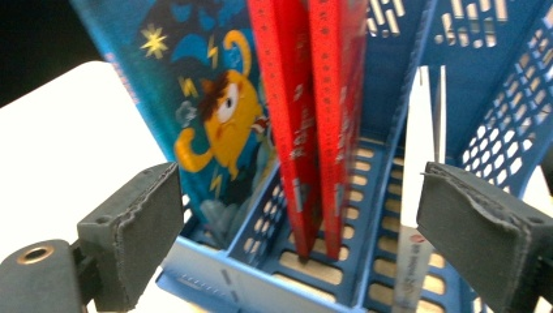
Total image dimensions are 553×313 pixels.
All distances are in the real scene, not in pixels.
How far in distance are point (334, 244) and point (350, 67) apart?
0.144 m

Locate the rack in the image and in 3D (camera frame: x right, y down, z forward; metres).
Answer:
[261, 287], at (-0.008, 0.079, 0.171)

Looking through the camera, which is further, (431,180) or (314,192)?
(314,192)

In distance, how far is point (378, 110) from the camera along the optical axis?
34.2 cm

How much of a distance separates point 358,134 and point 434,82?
0.307 feet

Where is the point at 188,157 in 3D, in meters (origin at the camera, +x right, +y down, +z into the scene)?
(-0.059, 0.000, 0.194)

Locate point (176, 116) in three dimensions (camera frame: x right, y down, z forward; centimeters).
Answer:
(-6.2, -2.5, 17.8)

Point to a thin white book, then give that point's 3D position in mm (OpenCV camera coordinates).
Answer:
(418, 150), at (88, -4, 174)

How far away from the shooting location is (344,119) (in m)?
0.178

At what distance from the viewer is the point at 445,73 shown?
0.929 feet

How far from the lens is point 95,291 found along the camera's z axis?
0.201ft

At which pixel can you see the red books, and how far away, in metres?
[307,98], 0.173 metres

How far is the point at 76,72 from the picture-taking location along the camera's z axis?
22.51 inches

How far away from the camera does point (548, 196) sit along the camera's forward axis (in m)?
0.298

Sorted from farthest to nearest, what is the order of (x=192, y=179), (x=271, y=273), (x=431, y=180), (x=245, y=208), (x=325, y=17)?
(x=245, y=208) > (x=271, y=273) > (x=192, y=179) > (x=325, y=17) > (x=431, y=180)

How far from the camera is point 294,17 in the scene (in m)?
0.136

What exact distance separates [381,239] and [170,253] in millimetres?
191

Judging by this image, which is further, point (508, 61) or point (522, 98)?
point (508, 61)

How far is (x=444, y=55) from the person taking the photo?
0.896 ft

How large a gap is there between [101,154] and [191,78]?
0.917 feet

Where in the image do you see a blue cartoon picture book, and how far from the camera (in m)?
(209,118), 0.208 m
